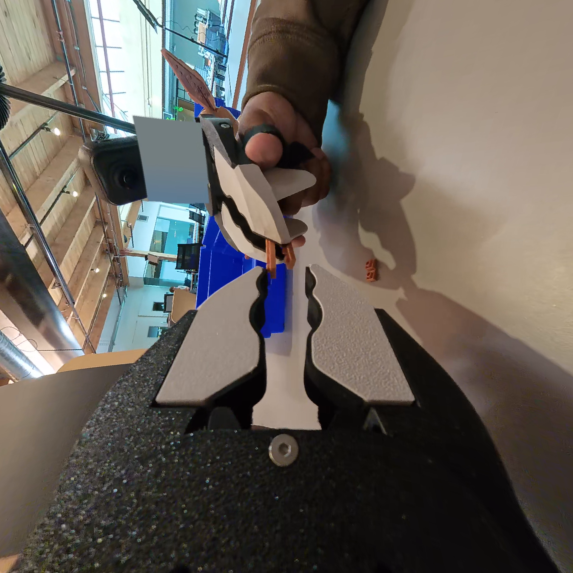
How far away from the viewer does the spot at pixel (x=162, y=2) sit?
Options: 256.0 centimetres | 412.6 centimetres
412.6 centimetres
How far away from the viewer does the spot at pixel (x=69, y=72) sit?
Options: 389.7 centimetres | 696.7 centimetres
389.7 centimetres
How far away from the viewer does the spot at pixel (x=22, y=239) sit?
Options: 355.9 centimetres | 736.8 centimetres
355.9 centimetres
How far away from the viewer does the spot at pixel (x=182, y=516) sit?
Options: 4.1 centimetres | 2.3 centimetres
4.1 centimetres
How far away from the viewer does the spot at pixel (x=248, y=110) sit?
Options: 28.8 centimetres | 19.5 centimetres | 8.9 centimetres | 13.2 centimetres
19.5 centimetres
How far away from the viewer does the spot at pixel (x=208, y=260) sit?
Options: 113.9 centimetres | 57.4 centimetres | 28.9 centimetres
57.4 centimetres
